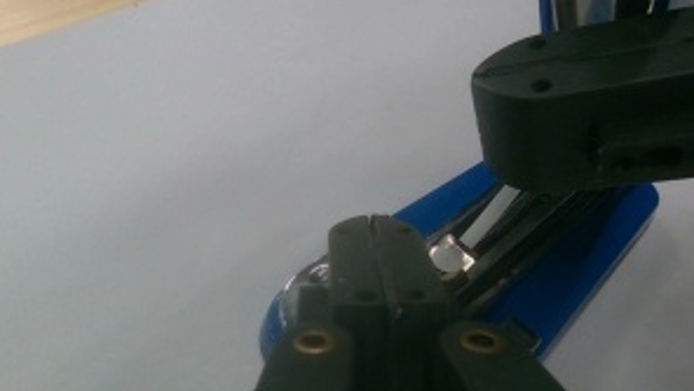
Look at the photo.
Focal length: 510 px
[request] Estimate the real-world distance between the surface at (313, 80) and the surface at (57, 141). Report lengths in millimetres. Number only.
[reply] 100
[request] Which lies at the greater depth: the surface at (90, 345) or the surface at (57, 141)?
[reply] surface at (57, 141)
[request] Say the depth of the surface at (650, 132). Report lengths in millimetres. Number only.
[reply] 80
